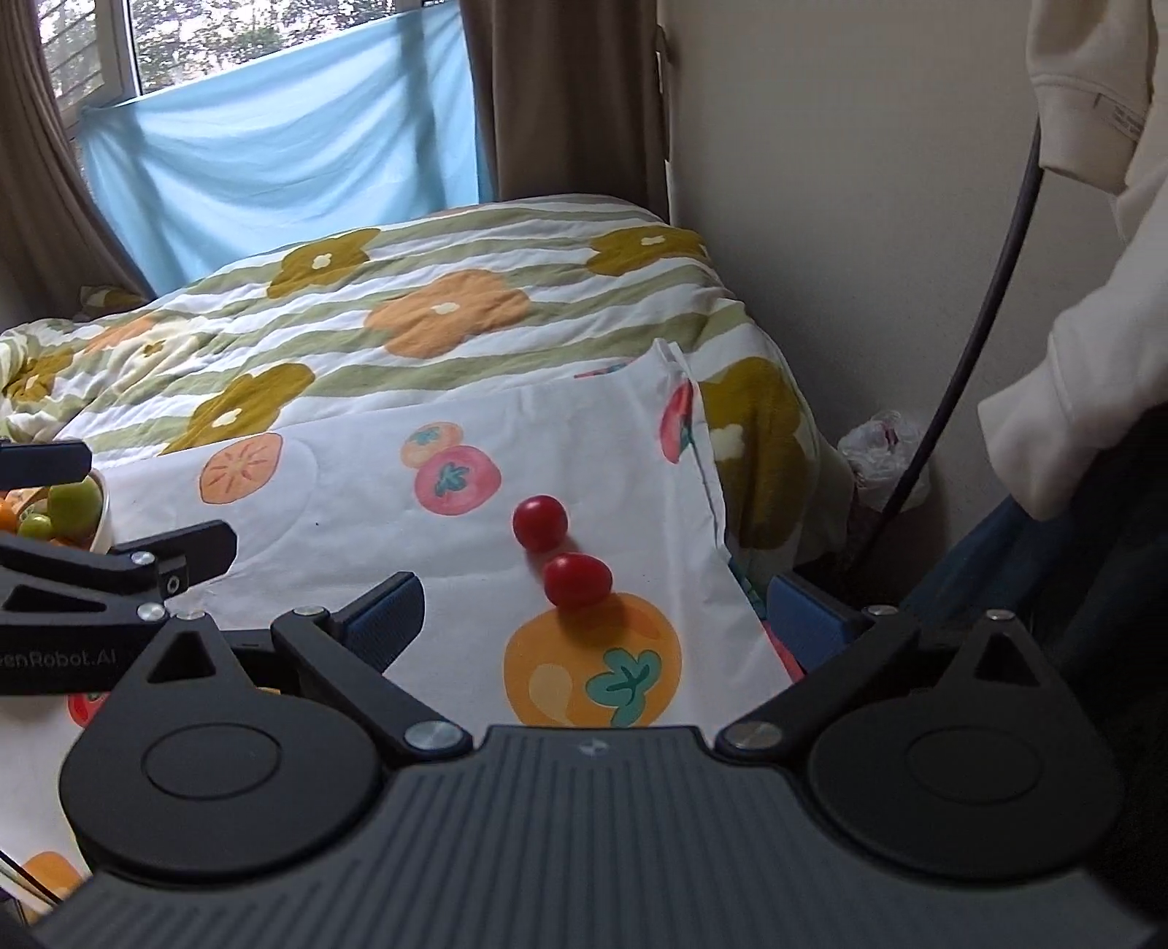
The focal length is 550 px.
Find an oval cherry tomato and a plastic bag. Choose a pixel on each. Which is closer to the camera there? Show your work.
Oval cherry tomato: pixel (541, 518), depth ≈ 29.3 cm
Plastic bag: pixel (877, 450), depth ≈ 70.7 cm
Compare the depths: 29.3 < 70.7
Closer: oval cherry tomato
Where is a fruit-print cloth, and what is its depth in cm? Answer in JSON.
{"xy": [618, 446], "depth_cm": 36.2}
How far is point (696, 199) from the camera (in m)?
1.222
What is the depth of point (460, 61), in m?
1.203
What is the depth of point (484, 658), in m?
0.256
